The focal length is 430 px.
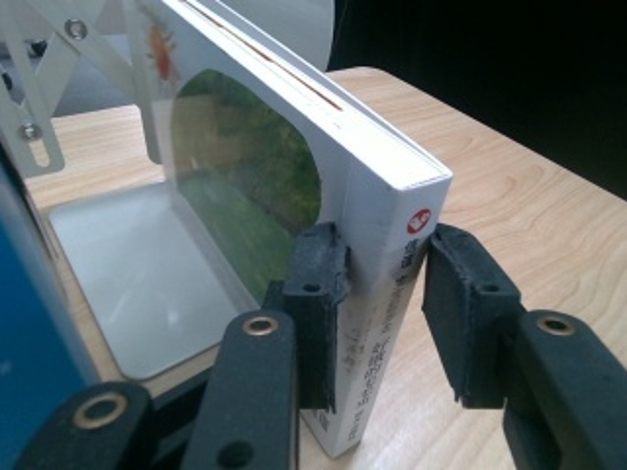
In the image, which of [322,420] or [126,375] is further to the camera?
[126,375]

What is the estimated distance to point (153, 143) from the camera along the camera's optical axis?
26.3 cm

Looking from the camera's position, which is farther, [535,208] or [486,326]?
[535,208]

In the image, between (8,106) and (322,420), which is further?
(8,106)

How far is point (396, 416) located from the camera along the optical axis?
0.18 meters

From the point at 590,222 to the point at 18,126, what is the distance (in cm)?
36.7

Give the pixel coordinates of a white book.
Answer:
(245, 185)

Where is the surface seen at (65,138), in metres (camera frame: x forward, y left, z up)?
(0.317, 0.179, 0.070)

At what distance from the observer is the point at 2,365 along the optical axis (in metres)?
0.10

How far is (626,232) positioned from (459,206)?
0.13 m

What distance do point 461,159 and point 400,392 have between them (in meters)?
0.23

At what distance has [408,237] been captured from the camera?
8.7cm

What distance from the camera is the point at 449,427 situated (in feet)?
0.59

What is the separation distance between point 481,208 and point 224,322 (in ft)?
0.65

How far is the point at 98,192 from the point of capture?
0.899ft

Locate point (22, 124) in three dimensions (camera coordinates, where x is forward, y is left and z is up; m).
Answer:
(0.225, 0.149, 0.057)

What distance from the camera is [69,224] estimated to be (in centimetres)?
24.7

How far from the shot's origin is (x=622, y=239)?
291mm
